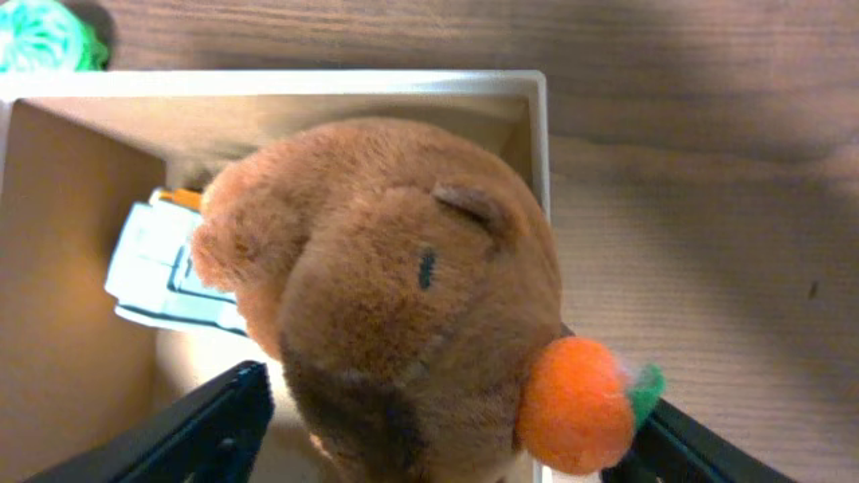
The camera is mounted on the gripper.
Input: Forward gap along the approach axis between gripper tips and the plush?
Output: 1.0 cm.
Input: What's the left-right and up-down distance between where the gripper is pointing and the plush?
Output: Left: 1.1 cm, up: 3.3 cm.
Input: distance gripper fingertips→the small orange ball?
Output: 3.4 cm.
